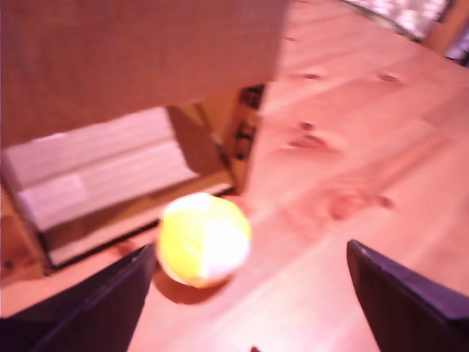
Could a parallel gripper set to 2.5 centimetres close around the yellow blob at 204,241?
Nope.
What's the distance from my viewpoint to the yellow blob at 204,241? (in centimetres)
18.0 centimetres.
